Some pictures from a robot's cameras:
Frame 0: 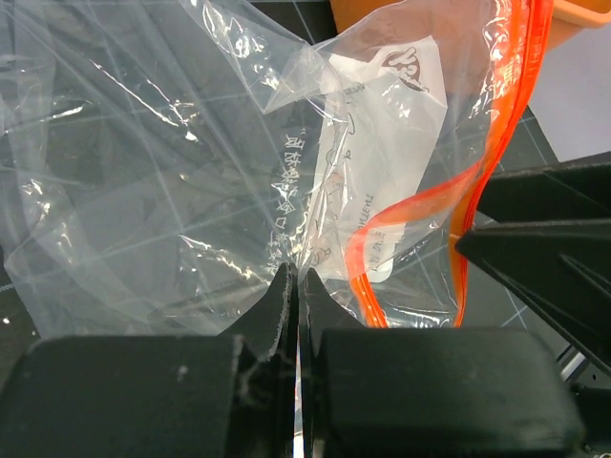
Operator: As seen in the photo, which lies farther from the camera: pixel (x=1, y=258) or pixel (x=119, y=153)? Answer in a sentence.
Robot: Looking at pixel (x=1, y=258) and pixel (x=119, y=153), the one further back is pixel (x=119, y=153).
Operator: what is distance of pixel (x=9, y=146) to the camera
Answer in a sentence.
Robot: Seen from the camera, pixel (x=9, y=146) lies at a depth of 26.0 centimeters.
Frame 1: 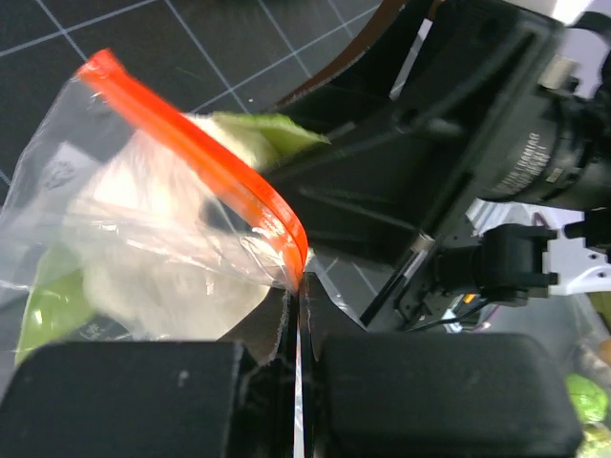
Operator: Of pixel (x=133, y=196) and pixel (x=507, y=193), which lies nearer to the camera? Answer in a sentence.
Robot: Between pixel (x=507, y=193) and pixel (x=133, y=196), the nearer to the camera turns out to be pixel (x=133, y=196).
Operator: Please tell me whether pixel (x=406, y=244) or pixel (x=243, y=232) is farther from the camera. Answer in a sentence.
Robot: Out of pixel (x=406, y=244) and pixel (x=243, y=232), the one further from the camera is pixel (x=406, y=244).
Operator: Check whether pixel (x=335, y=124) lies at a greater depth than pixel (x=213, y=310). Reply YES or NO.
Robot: YES
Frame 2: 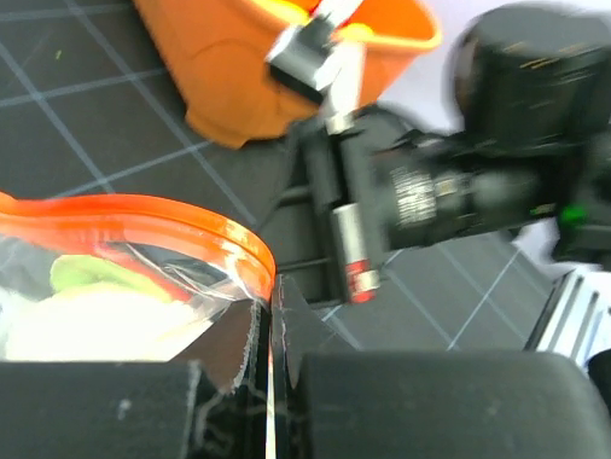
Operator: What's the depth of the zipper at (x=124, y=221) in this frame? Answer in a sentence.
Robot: Along the camera's viewing axis, the zipper at (x=124, y=221) is 12.6 centimeters out.
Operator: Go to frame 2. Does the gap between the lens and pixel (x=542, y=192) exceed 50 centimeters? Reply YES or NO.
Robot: NO
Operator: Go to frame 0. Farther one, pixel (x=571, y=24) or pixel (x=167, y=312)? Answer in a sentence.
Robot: From the camera's viewpoint, the farther of pixel (x=571, y=24) and pixel (x=167, y=312) is pixel (x=571, y=24).
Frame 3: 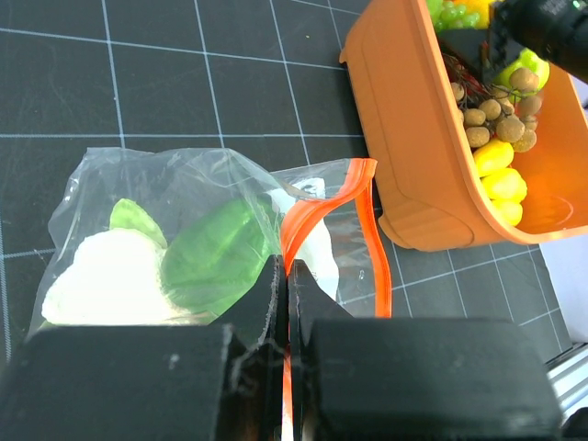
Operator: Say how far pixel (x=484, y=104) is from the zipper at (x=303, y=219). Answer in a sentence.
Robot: Going straight from pixel (x=484, y=104) to the zipper at (x=303, y=219) covers 36.8 centimeters.
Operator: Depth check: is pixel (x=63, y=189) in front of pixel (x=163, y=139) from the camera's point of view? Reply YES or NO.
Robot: YES
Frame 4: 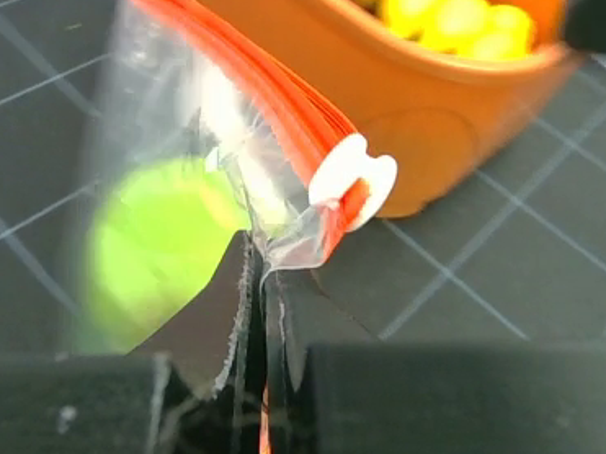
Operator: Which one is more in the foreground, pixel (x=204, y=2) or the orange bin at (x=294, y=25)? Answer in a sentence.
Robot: Between pixel (x=204, y=2) and the orange bin at (x=294, y=25), the one closer to the camera is the orange bin at (x=294, y=25).
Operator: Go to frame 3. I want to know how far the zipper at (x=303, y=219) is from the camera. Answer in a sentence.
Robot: The camera sees the zipper at (x=303, y=219) at a depth of 14.5 centimeters.
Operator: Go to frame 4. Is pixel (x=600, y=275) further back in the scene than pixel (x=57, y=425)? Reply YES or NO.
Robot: YES
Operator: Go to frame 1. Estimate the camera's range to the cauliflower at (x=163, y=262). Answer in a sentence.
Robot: The z-distance from the camera to the cauliflower at (x=163, y=262) is 13.1 centimeters.
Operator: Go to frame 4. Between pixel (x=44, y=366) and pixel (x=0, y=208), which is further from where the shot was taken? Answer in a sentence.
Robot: Out of pixel (x=0, y=208) and pixel (x=44, y=366), the one further from the camera is pixel (x=0, y=208).
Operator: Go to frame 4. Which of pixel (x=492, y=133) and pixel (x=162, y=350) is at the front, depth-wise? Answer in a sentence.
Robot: Of pixel (x=492, y=133) and pixel (x=162, y=350), the lower depth value goes to pixel (x=162, y=350).
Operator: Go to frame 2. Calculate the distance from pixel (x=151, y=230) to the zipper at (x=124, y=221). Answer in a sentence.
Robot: The distance from pixel (x=151, y=230) to the zipper at (x=124, y=221) is 0.9 centimeters.
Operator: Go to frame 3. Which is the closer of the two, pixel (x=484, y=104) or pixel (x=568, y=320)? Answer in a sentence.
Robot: Of pixel (x=484, y=104) and pixel (x=568, y=320), the lower depth value goes to pixel (x=484, y=104).
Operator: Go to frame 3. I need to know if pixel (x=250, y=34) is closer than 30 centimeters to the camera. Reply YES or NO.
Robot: NO
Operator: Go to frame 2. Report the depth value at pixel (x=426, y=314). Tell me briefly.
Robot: Pixel (x=426, y=314) lies at roughly 51.4 centimeters from the camera.
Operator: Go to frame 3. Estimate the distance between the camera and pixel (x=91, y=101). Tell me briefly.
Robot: The depth of pixel (x=91, y=101) is 35.4 centimeters.
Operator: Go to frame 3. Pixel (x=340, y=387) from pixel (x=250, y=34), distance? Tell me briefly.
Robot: Between pixel (x=340, y=387) and pixel (x=250, y=34), the distance is 50.9 centimeters.
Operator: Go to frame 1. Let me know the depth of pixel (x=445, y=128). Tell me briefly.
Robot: Looking through the camera, pixel (x=445, y=128) is about 12.4 centimeters away.
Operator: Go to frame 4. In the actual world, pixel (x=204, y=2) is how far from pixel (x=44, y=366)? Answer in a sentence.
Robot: In the real scene, pixel (x=204, y=2) and pixel (x=44, y=366) are separated by 44.7 centimeters, point to point.
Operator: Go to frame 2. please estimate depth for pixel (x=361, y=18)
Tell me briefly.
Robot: From the lens, pixel (x=361, y=18) is about 59.6 centimeters away.
